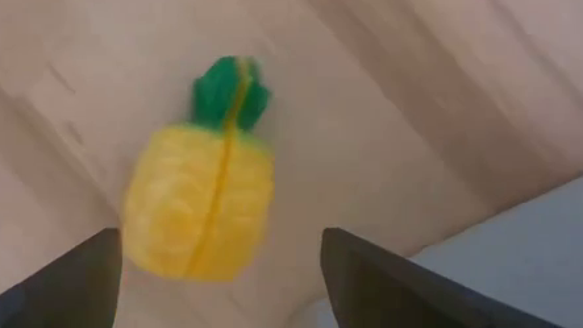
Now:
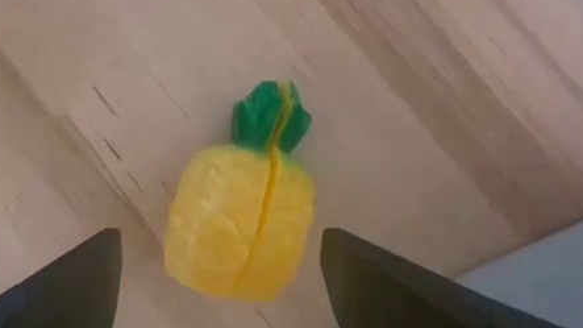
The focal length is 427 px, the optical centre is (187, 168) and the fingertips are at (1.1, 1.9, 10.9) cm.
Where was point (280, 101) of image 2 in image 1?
[238, 78]
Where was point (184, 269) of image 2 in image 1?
[142, 252]
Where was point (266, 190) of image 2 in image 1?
[221, 169]
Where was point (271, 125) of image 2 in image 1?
[227, 104]
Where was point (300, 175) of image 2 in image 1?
[258, 153]
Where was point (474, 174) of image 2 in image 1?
[439, 148]
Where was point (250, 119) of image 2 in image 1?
[207, 97]
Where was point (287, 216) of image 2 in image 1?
[244, 195]
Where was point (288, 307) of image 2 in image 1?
[248, 283]
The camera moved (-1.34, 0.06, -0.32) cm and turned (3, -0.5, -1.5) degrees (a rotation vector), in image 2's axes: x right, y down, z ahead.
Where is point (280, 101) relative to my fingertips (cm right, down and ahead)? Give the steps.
Same point in image 1: (238, 78)
Lens distortion: small
Without the rotation = (238, 78) rotated by (-3, 0.5, 1.5) degrees = (243, 102)
Parallax in x = 243 − 280 = -37 px
Pixels from centre = 243 − 187 = 56 px
Depth = (focal length × move right − pixels from centre × move ahead) ÷ parallax = (427 × (-1.34) − 56 × (-0.32)) ÷ (-37) = (-572.18 − (-17.92)) ÷ (-37) = -554.26 ÷ (-37) = 15.0 cm
Right of the camera = (x − centre x) × depth ÷ focal length = (280 − 187) × 15.0 ÷ 427 = 3.3 cm
Down from the camera = (y − centre y) × depth ÷ focal length = (101 − 168) × 15.0 ÷ 427 = -2.4 cm
Offset = (right, down, depth) − fingertips = (3.3, -2.4, 15.0) − (1.1, 1.9, 10.9) = (2.2, -4.3, 4.1) cm
Would closing now pinch that exact spot? no
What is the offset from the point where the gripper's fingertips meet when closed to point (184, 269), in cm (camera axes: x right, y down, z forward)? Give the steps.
Same point in image 1: (142, 252)
Lens distortion: small
Without the rotation = (142, 252) rotated by (-3, 0.5, 1.5) degrees = (143, 274)
Parallax in x = 143 − 184 = -41 px
Pixels from centre = 143 − 187 = -44 px
Depth = (focal length × move right − pixels from centre × move ahead) ÷ parallax = (427 × (-1.34) − (-44) × (-0.32)) ÷ (-41) = (-572.18 − 14.08) ÷ (-41) = -586.26 ÷ (-41) = 14.3 cm
Right of the camera = (x − centre x) × depth ÷ focal length = (184 − 187) × 14.3 ÷ 427 = -0.1 cm
Down from the camera = (y − centre y) × depth ÷ focal length = (269 − 168) × 14.3 ÷ 427 = 3.4 cm
Offset = (right, down, depth) − fingertips = (-0.1, 3.4, 14.3) − (1.1, 1.9, 10.9) = (-1.2, 1.5, 3.4) cm
Would closing now pinch that exact spot? no
